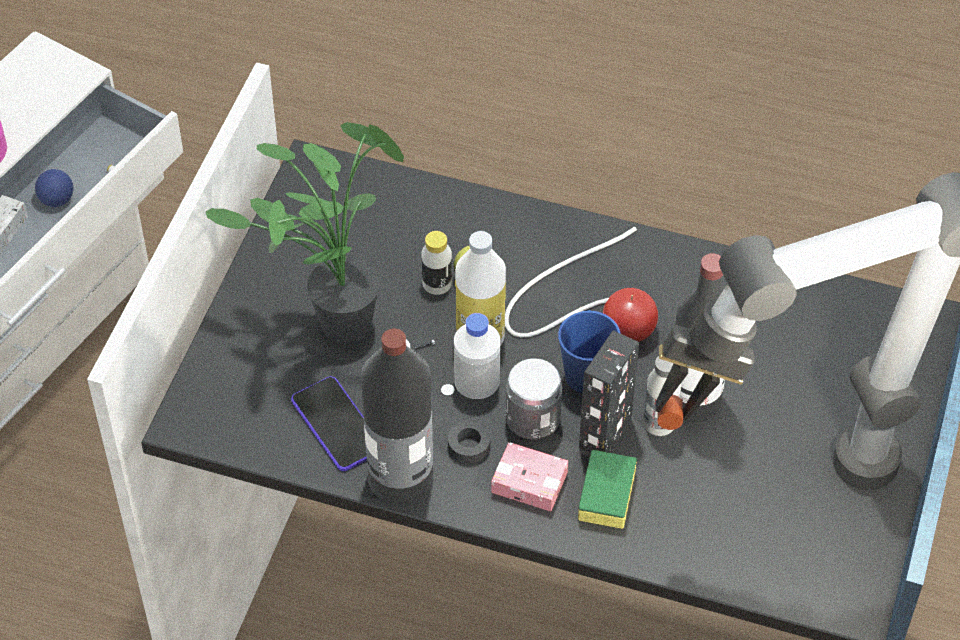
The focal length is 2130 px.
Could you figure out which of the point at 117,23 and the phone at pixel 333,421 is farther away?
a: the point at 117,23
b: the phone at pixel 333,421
a
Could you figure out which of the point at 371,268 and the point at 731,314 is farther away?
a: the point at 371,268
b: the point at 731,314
a
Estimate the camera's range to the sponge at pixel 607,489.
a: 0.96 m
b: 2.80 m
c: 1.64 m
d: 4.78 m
b
